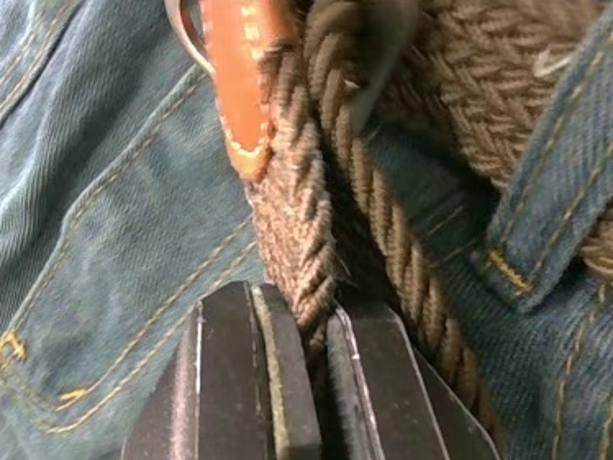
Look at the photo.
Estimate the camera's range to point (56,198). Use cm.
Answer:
16.7 cm.
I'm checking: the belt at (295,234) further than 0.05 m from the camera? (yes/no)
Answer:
Yes.
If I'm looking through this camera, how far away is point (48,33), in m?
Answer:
0.180 m.
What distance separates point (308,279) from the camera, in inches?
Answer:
3.0 in.
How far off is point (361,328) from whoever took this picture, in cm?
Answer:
7.2 cm.
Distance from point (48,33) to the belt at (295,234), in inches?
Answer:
5.3 in.
